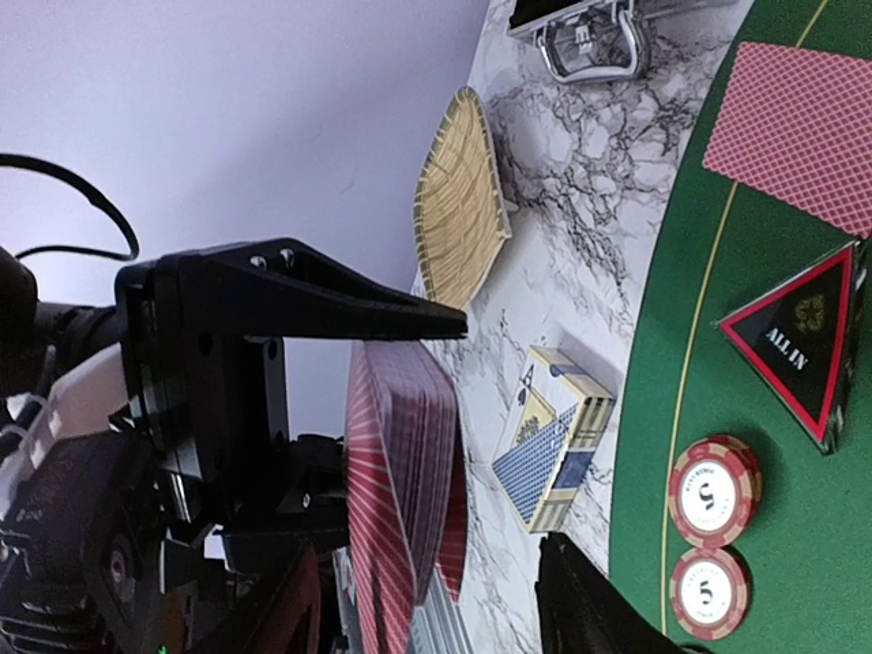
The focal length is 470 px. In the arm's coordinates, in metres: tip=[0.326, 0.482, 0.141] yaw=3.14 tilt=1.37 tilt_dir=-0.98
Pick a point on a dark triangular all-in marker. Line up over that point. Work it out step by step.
Dark triangular all-in marker: at (795, 334)
Spot straight below the gripper: (430, 561)
Offset right in the picture ≈ 0.040 m
Offset up in the picture ≈ 0.054 m
Picture right, in the arm's axes = (cos(yaw), sin(yaw)) = (cos(3.14), sin(3.14)) = (-1.000, 0.002)
Picture up, in the arm's axes = (-sin(yaw), cos(yaw)) = (-0.002, -1.000)
Move = offset right × picture right + offset up × picture up = 0.040 × (-1.000, 0.002) + 0.054 × (-0.002, -1.000) = (-0.040, -0.054) m
Goal = tip + move = (0.326, 0.482) + (-0.040, -0.054) = (0.286, 0.428) m
Length of the move = √((-0.040)² + (-0.054)²) = 0.067 m
Lined up before moving (within 0.02 m)? 0.067 ≥ 0.02, so no
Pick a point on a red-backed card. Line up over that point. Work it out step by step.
Red-backed card: at (792, 136)
Spot straight below the gripper: (430, 561)
Offset right in the picture ≈ 0.072 m
Offset up in the picture ≈ 0.122 m
Picture right, in the arm's axes = (cos(yaw), sin(yaw)) = (cos(3.14), sin(3.14)) = (-1.000, 0.002)
Picture up, in the arm's axes = (-sin(yaw), cos(yaw)) = (-0.002, -1.000)
Move = offset right × picture right + offset up × picture up = 0.072 × (-1.000, 0.002) + 0.122 × (-0.002, -1.000) = (-0.072, -0.122) m
Goal = tip + move = (0.326, 0.482) + (-0.072, -0.122) = (0.254, 0.360) m
Length of the move = √((-0.072)² + (-0.122)²) = 0.142 m
Lined up before moving (within 0.02 m)? 0.142 ≥ 0.02, so no
